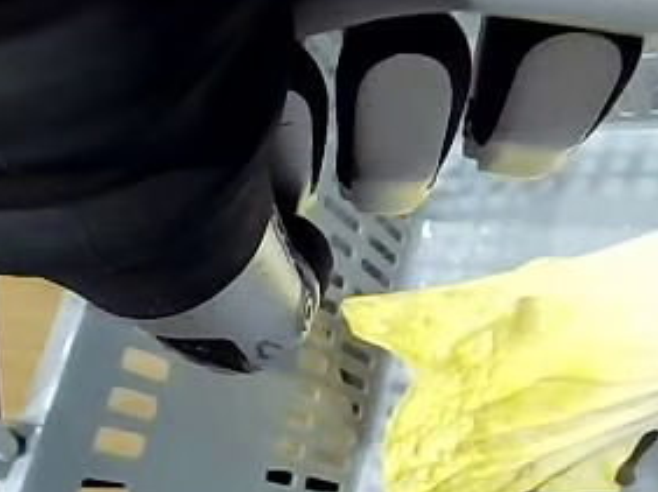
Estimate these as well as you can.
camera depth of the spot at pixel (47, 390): 0.203 m
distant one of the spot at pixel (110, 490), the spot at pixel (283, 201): the spot at pixel (110, 490)
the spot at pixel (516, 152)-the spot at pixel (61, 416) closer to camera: the spot at pixel (516, 152)
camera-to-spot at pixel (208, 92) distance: 0.062 m
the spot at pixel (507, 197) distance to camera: 0.351 m
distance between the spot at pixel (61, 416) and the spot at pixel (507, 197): 0.235 m
